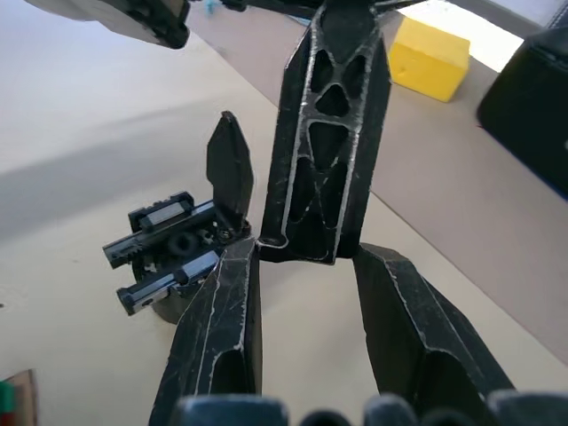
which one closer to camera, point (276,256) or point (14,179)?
For point (276,256) versus point (14,179), closer to the camera is point (276,256).
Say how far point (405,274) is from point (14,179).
The estimated distance from point (14,179) to point (405,274) is 28.9 cm.
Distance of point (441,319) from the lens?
Point (441,319) lies at roughly 6.4 cm from the camera.
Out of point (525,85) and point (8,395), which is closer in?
Between point (8,395) and point (525,85), the nearer to the camera turns out to be point (8,395).
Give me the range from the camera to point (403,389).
The camera is separated from point (403,389) by 6.5 cm.
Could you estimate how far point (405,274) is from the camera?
Point (405,274) lies at roughly 7.5 cm from the camera.
